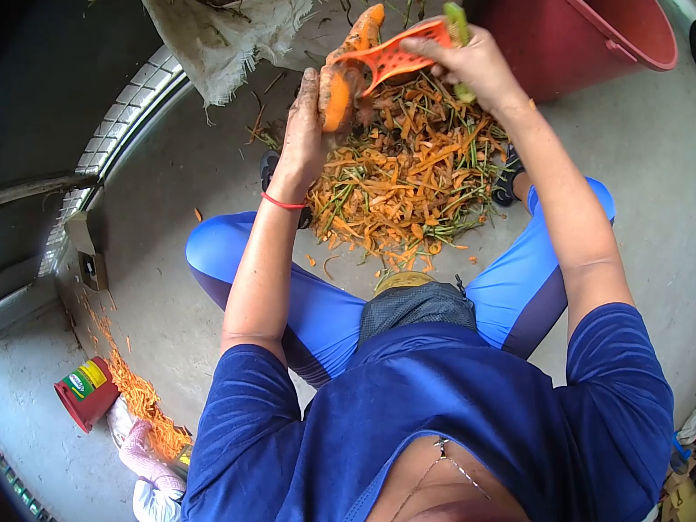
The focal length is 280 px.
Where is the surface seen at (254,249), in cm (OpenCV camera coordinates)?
(-10.8, -1.4, 30.5)

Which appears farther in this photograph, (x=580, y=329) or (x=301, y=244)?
(x=301, y=244)

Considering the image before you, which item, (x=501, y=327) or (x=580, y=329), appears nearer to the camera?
(x=580, y=329)

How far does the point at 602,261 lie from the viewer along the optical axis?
0.680 feet

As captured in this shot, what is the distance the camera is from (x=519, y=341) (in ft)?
1.210

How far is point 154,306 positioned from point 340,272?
93.3 cm

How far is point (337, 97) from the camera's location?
26.0 cm

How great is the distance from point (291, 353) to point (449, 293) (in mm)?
271

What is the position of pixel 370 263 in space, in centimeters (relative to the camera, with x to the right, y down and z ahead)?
(7.0, 0.8, 85.1)

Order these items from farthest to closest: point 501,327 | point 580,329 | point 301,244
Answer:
point 301,244 → point 501,327 → point 580,329

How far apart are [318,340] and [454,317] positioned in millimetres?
218

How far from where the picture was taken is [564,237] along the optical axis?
0.786ft

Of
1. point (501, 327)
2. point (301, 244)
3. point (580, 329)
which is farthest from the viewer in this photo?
point (301, 244)

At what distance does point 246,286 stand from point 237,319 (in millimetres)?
41

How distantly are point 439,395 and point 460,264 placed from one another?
0.657m

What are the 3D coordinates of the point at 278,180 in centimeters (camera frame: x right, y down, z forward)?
(-7.7, -8.9, 29.0)

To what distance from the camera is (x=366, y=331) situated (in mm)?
447

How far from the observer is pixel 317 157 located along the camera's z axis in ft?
0.965

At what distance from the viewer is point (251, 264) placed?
0.307m

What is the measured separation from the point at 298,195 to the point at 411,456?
0.282 m

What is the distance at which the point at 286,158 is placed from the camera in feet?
0.924

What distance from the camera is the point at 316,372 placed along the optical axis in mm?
426
